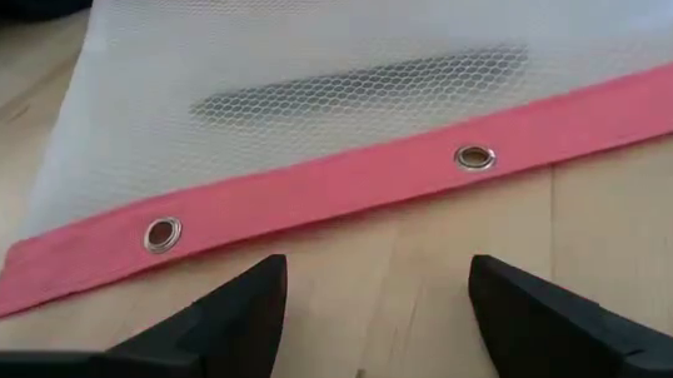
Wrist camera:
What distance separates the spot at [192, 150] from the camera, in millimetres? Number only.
176

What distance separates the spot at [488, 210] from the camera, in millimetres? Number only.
137

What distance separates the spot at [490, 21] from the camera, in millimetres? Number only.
198

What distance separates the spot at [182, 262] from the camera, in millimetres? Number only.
141

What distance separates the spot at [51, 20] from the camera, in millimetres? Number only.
313

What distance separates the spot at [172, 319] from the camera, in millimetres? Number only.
67

